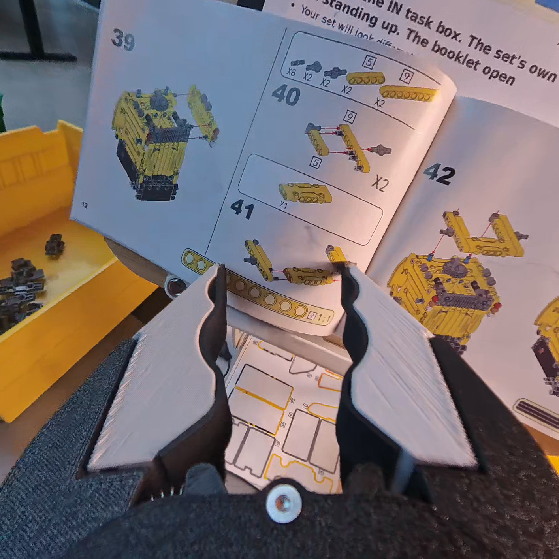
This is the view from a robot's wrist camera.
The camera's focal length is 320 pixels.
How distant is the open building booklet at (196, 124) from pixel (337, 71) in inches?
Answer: about 2.8 inches
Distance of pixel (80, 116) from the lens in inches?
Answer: about 84.6 inches
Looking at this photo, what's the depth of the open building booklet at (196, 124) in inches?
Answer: about 6.3 inches
